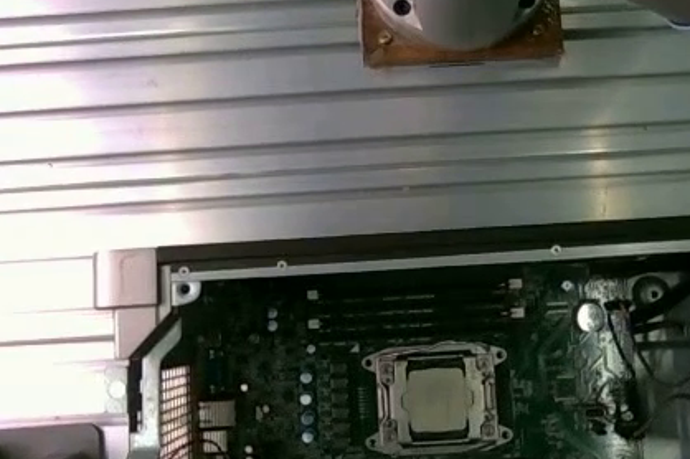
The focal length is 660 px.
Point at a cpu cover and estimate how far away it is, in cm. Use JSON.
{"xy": [388, 400], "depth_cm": 46.0}
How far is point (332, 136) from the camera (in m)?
0.518
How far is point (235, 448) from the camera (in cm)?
45.4
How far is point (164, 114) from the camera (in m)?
0.521
